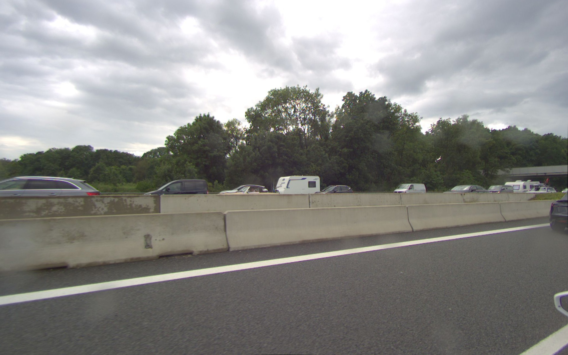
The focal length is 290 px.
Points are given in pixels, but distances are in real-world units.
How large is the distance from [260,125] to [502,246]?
51.2 metres

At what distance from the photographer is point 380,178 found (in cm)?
7048

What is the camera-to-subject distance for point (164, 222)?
563 centimetres

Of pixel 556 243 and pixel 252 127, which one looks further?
pixel 252 127

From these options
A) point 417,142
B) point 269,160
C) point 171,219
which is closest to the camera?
point 171,219

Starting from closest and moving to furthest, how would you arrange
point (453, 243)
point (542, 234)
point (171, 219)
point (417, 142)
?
point (171, 219) → point (453, 243) → point (542, 234) → point (417, 142)

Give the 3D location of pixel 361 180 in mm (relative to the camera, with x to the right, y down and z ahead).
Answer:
(14054, 135, 53956)

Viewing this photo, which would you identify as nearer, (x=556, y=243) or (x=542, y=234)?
(x=556, y=243)

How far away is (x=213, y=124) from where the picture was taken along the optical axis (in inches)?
2086

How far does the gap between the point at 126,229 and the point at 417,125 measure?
71.7 metres

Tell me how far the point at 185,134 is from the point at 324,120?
3016 centimetres

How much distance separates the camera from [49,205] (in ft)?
26.8

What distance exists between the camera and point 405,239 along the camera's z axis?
24.0 ft

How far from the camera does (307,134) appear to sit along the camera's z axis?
63.7 metres

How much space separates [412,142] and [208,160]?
44377mm

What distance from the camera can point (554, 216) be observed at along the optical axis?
8.01 metres

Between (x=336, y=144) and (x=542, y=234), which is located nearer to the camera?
(x=542, y=234)

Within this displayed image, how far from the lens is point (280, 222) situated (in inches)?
274

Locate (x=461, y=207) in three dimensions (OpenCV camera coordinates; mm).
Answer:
(6586, 1013, 10937)

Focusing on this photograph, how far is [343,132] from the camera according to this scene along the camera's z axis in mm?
54697

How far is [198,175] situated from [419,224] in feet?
148

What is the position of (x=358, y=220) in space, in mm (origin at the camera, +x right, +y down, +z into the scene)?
(2045, 1116, 8205)

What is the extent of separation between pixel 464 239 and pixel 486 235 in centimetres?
121
